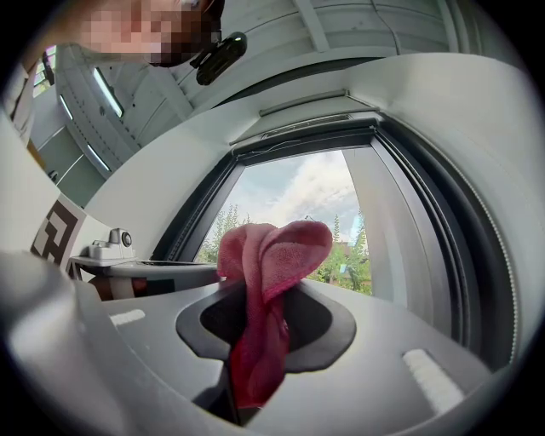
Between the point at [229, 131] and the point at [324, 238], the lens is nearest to the point at [324, 238].
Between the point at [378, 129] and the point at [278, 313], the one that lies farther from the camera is the point at [378, 129].
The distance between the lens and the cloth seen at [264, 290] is 0.084 m.
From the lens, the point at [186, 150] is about 0.420 m away.
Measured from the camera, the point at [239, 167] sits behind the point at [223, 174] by 0.105 m.
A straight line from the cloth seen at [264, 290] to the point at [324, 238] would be 0.056 m long.
